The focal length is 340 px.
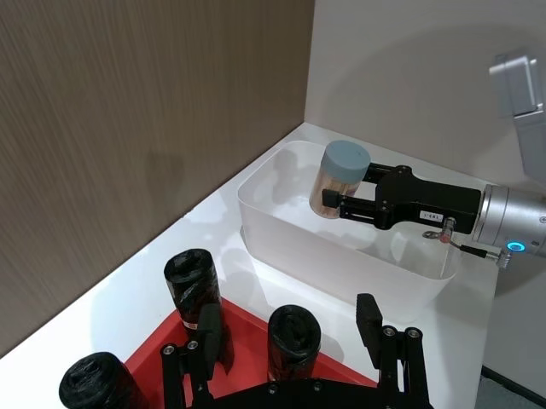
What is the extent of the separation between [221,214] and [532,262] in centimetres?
70.9

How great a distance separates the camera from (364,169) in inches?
13.59

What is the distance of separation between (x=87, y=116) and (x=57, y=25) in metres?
0.096

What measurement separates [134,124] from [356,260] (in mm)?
335

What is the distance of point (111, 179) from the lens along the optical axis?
1.464ft

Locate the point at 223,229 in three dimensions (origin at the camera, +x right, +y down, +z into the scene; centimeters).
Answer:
(-8.7, 5.3, 58.8)

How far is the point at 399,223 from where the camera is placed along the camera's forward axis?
0.581 m

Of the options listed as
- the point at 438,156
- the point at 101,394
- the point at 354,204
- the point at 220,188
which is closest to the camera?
the point at 101,394

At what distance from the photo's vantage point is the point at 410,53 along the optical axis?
66.4 centimetres

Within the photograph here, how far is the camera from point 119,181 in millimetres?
458

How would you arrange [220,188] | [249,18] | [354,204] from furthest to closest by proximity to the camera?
[220,188] > [249,18] > [354,204]

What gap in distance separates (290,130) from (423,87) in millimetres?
315

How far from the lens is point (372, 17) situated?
0.666 metres

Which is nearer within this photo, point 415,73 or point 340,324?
point 340,324

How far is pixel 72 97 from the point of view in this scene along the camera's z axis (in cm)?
36.2

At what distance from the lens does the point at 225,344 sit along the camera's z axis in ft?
1.297

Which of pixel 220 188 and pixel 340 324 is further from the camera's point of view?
pixel 220 188

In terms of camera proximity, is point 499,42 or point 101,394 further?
point 499,42

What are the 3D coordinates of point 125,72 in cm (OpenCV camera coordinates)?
(-18.0, -15.4, 40.6)

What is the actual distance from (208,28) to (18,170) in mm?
313

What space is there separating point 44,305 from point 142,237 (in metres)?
0.159

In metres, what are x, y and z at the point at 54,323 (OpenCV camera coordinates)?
(-0.295, 0.166, 0.446)

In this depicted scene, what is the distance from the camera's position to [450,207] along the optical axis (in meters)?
0.317
